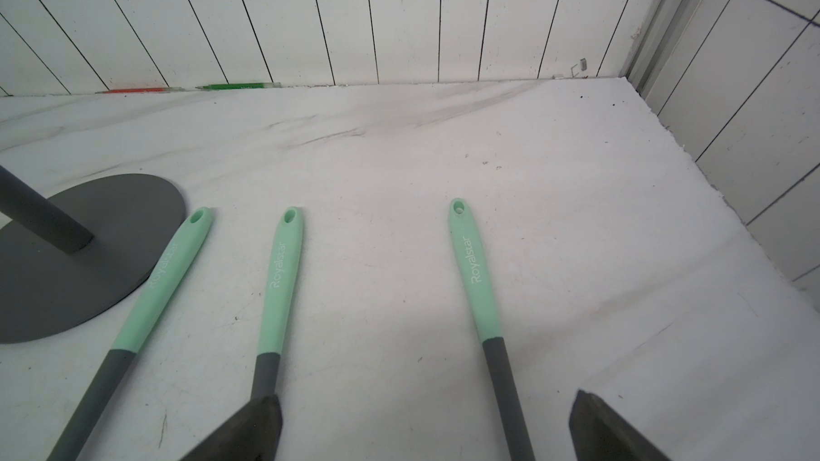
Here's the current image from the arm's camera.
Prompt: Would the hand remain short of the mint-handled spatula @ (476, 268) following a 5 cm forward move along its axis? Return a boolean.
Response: true

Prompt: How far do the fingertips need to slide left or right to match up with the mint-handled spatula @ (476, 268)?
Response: 3.4 cm right

